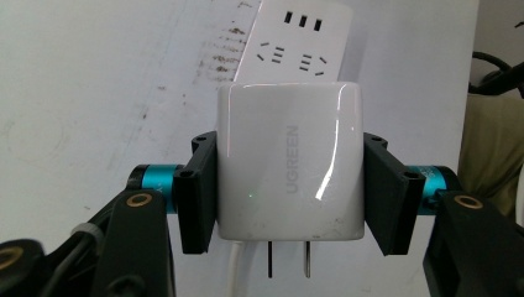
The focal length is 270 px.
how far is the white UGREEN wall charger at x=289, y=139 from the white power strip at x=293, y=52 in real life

17.0cm

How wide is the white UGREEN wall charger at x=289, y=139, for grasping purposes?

5.0cm

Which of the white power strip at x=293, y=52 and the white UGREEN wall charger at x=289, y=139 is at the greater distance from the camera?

The white power strip

